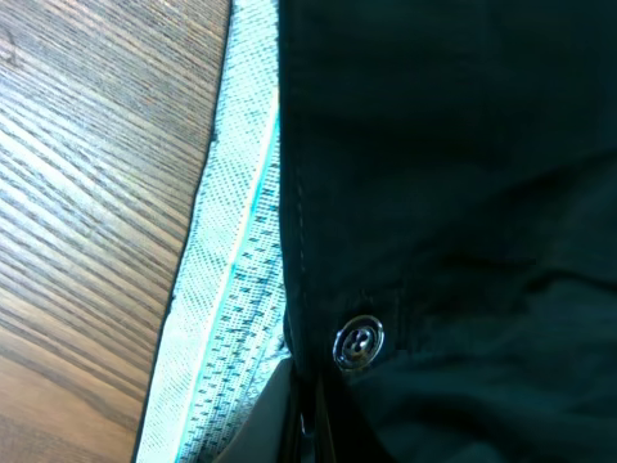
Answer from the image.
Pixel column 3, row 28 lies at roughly 12.9 centimeters from the camera.
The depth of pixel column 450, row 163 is 13.7 centimeters.
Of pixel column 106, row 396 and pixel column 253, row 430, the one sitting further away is pixel column 106, row 396.
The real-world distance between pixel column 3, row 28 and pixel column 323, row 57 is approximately 10.0 centimeters.
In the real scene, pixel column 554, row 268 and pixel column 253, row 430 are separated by 13.8 centimeters, point to point.
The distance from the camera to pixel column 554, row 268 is 15.5 centimeters.
